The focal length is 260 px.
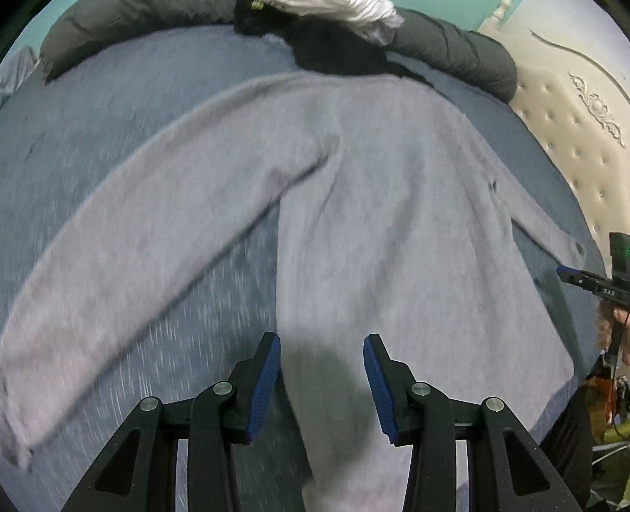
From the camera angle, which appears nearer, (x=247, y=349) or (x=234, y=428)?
(x=234, y=428)

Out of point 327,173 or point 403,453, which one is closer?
point 403,453

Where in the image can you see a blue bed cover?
(70, 132)

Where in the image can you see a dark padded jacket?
[465,49]

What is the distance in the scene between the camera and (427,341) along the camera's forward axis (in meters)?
0.228

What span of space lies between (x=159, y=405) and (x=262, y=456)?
139 millimetres

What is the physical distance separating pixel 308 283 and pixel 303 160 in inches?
5.67

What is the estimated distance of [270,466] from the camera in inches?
5.87

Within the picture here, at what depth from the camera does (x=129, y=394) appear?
14.0 centimetres

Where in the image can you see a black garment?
(332, 49)

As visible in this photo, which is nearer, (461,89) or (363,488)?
(363,488)

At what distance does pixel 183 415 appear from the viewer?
0.064m

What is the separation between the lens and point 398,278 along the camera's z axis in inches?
9.87

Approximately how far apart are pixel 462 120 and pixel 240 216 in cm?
47.5

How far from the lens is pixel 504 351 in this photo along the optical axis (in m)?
0.249

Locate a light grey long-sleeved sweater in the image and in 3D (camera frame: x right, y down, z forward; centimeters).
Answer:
(403, 195), at (11.0, -7.7, 30.4)

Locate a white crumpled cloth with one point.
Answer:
(328, 3)

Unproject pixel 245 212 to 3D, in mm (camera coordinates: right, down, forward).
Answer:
(-63, -40, 228)

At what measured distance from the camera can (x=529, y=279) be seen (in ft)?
1.034

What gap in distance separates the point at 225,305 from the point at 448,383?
226 mm

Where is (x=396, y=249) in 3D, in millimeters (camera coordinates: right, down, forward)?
(86, -7, 265)

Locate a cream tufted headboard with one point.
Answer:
[570, 132]

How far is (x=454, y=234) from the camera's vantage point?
0.995ft
